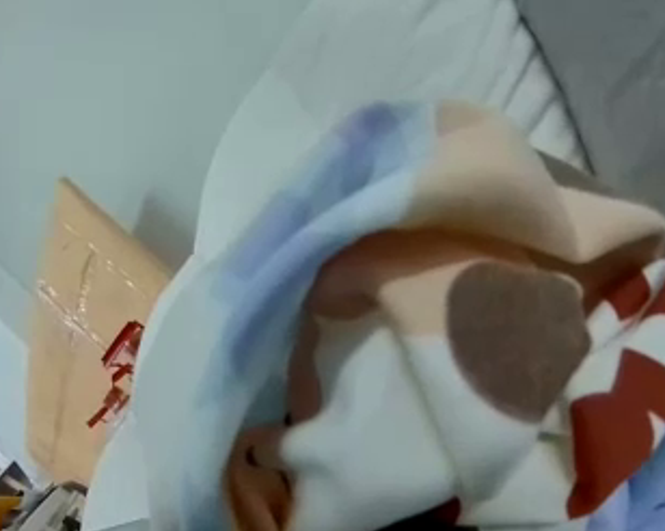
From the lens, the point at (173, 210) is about 1034 millimeters away.
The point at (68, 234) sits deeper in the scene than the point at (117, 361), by 273 millimeters.
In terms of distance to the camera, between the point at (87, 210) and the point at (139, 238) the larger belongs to the point at (139, 238).
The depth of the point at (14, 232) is 1193 millimeters.
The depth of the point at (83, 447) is 1262 millimeters.
